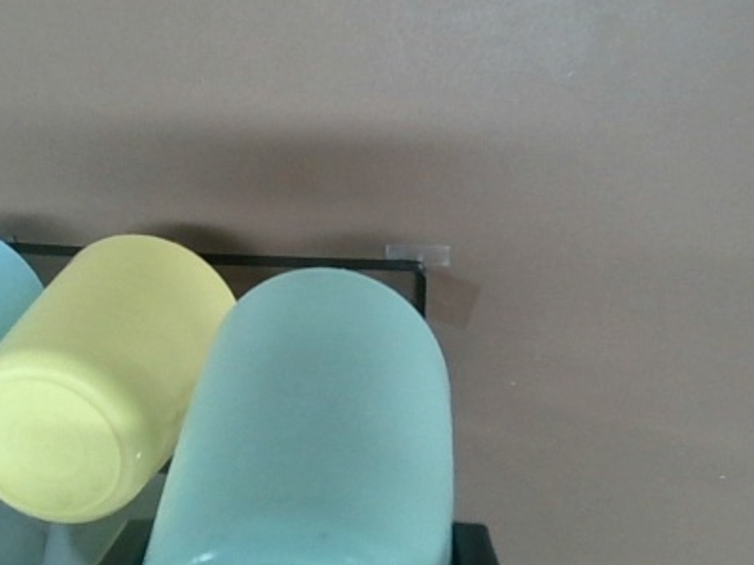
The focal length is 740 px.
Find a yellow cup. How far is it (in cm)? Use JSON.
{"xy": [74, 410], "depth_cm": 20.1}
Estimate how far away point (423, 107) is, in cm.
32.9
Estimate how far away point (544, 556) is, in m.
0.397
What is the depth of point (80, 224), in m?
0.355
